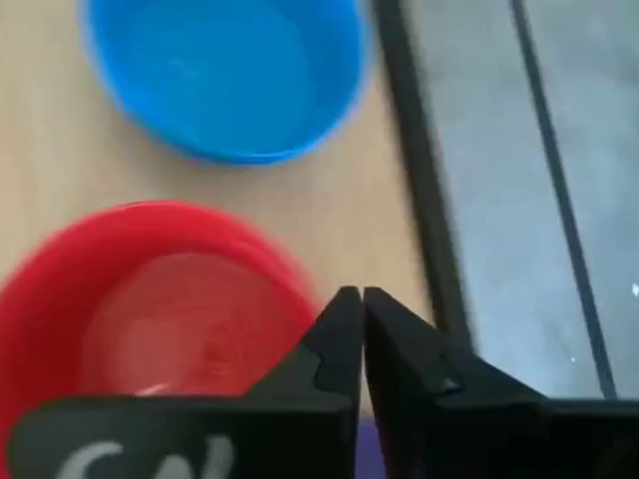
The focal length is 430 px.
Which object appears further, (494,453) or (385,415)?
(385,415)

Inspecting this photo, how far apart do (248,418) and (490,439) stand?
2.4 centimetres

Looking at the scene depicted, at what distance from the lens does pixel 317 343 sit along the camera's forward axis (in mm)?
71

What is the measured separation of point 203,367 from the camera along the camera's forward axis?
0.220 m

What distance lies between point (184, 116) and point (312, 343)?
241 mm

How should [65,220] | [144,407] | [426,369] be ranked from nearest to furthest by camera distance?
[144,407], [426,369], [65,220]

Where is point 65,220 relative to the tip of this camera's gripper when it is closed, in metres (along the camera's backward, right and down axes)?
(-0.155, -0.166, -0.030)

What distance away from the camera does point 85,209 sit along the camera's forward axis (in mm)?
270

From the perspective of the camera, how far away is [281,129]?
29.2 centimetres

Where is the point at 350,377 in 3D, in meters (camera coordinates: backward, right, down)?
(-0.062, 0.004, 0.020)

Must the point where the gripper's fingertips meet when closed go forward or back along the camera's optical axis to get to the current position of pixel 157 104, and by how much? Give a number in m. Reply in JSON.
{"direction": "forward", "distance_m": 0.161}

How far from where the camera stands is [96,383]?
0.207 m

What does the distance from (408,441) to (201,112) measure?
25.9cm

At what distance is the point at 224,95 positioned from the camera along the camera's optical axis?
288mm

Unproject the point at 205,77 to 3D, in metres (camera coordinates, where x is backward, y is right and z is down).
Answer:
(-0.287, -0.076, -0.108)

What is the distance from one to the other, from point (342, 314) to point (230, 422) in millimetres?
51

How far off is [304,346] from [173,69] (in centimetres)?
26.2

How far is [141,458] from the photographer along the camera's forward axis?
0.117 feet

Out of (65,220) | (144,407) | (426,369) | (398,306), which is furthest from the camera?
(65,220)

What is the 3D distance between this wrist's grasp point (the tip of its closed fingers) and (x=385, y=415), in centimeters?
3.5

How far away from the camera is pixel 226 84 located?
0.952ft

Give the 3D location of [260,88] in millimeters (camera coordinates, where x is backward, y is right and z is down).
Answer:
(-296, -41, -104)

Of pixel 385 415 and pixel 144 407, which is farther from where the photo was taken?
pixel 385 415

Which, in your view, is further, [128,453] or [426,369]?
[426,369]

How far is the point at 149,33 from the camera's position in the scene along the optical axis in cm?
27.8
